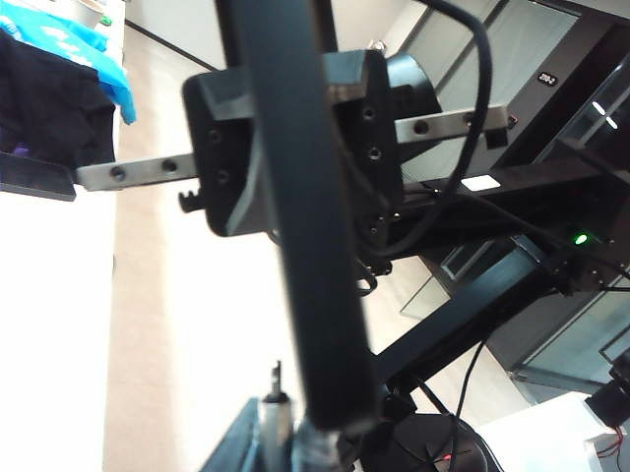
- the surface at 211,439 distance from viewpoint: 1.4 meters
- sensor-to-surface at 143,248 distance: 1.9 meters
- the surface at 14,215 depth (from camera): 0.5 meters
- camera depth of the surface at 83,164: 0.7 meters
- shallower of the surface at 251,252 and the surface at 235,304: the surface at 235,304
- the surface at 14,215 to the surface at 143,248 straight line: 1.4 meters
